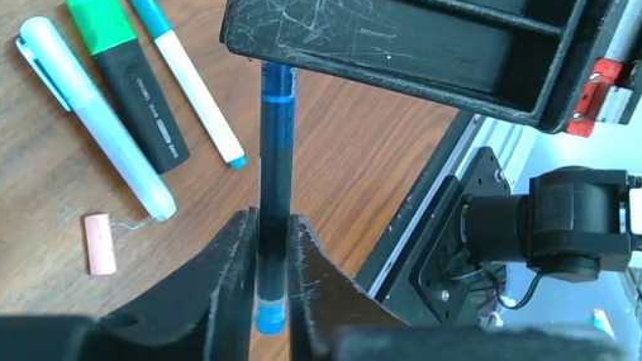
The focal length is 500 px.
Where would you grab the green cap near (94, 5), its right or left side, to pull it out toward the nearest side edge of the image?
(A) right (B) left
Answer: (B) left
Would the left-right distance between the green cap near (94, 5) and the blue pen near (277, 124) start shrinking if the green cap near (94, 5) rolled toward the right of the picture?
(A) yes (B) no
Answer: (A) yes
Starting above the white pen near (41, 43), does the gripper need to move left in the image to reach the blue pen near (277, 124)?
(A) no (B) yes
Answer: (A) no
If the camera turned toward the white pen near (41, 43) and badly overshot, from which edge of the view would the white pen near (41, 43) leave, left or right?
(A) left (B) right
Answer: (B) right
